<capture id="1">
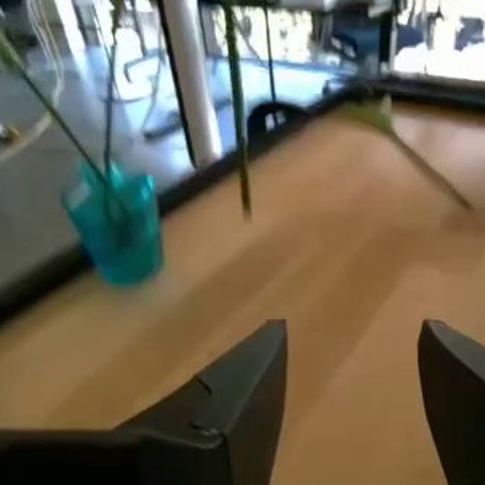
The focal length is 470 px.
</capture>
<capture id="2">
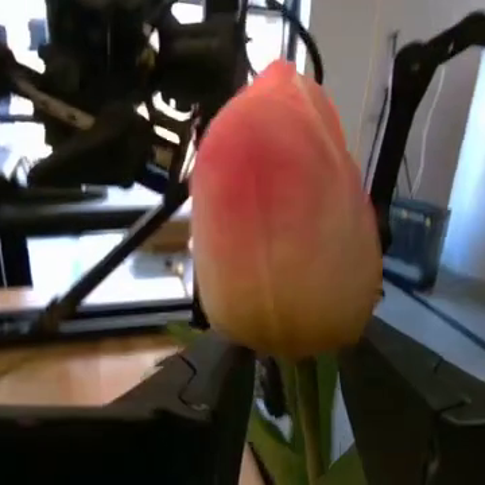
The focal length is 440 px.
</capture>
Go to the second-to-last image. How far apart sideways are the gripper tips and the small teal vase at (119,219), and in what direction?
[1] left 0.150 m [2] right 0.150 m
1
